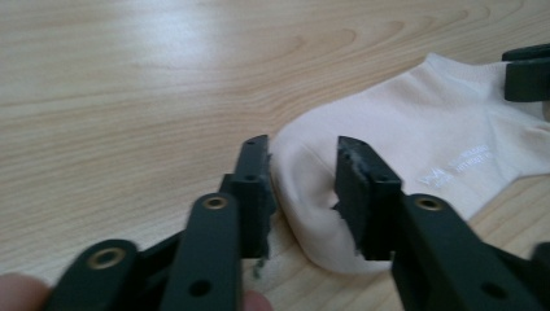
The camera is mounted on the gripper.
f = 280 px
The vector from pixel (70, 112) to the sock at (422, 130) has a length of 16 cm.
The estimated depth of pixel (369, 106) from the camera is 15 cm.
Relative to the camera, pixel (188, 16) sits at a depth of 16 cm.
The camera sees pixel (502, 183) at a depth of 14 cm.
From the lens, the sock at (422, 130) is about 14 cm away.
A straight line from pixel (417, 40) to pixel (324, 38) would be 7 cm long.
